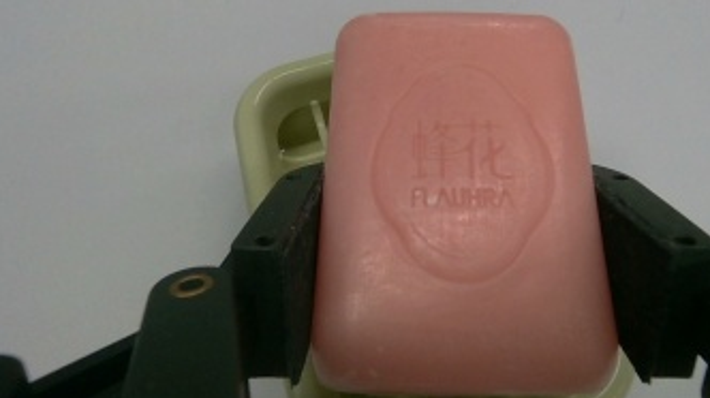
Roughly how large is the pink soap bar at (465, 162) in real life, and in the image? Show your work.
True size ≈ 6.5 cm
Edges: (465, 16), (465, 394)
Apparent size = 394 - 16 = 378 px
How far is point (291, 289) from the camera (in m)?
0.071
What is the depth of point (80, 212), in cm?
16.3
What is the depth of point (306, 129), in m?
0.158
